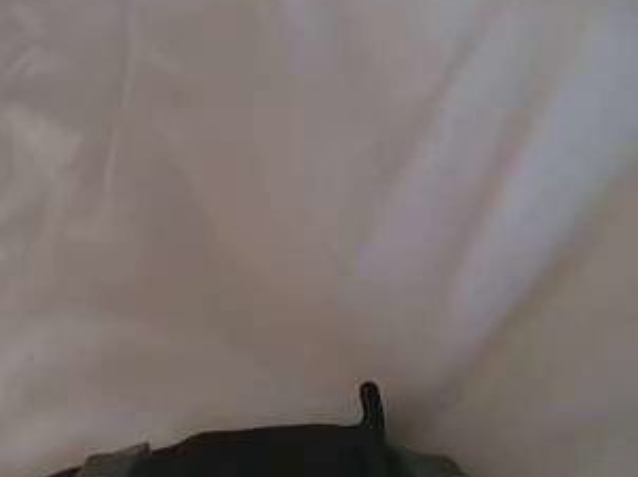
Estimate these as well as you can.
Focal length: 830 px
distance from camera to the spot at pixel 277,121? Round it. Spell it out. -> Twenty-nine centimetres
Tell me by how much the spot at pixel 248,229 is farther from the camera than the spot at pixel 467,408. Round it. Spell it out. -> Nine centimetres
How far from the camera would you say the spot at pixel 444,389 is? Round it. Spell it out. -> Eighteen centimetres
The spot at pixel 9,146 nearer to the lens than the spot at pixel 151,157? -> No
